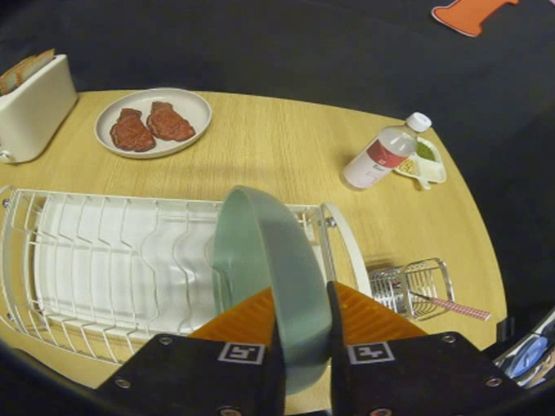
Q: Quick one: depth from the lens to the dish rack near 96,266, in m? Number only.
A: 0.269
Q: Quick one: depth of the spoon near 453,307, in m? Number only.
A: 0.265
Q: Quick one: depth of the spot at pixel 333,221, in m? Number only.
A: 0.292
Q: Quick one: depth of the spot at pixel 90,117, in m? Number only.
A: 0.366
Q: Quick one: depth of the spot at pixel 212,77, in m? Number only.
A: 0.465
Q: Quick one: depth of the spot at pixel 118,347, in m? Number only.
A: 0.233
